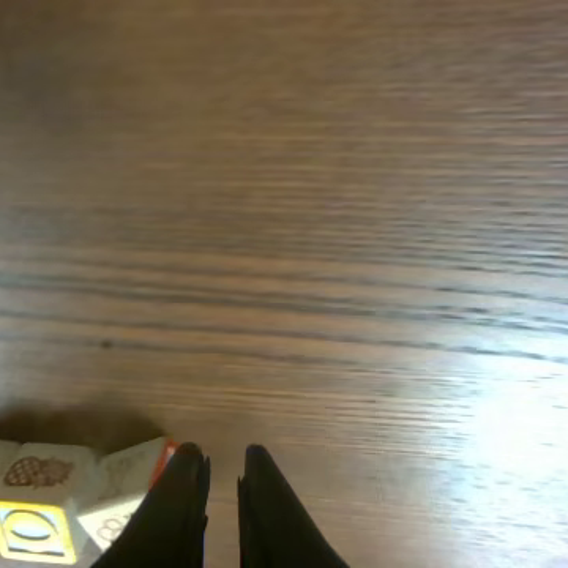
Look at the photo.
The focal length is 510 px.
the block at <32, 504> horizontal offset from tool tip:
left by 2.6 inches
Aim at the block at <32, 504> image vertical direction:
down
